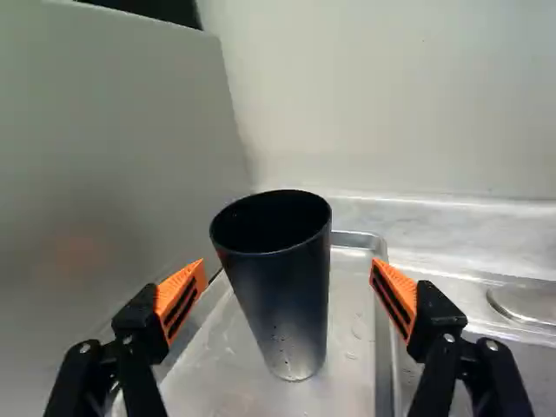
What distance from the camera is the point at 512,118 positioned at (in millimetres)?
246

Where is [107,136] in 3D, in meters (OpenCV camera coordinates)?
(-0.143, -0.065, 0.164)

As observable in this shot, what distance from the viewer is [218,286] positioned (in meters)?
0.300

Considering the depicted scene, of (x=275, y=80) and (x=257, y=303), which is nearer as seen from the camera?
(x=257, y=303)

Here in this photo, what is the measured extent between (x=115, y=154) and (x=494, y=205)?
44.4 cm

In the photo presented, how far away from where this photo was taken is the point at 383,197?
331 millimetres

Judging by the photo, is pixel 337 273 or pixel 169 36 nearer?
pixel 169 36

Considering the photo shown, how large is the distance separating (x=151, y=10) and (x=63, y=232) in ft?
0.709

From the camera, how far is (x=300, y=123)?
0.344 metres

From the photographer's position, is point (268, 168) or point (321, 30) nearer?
point (321, 30)

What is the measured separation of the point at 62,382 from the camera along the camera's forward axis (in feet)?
0.275

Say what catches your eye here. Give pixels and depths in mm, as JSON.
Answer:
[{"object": "microwave", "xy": [114, 192], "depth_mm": 173}, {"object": "cup", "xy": [291, 296], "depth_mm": 136}]

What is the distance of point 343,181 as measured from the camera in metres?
0.362

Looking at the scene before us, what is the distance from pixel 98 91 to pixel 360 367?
1.077 feet

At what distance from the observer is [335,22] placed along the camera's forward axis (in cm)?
26.6

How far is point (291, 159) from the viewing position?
1.244ft

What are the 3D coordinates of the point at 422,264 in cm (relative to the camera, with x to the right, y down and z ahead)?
(21.3, 7.4, 32.3)

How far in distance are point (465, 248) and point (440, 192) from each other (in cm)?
9.3
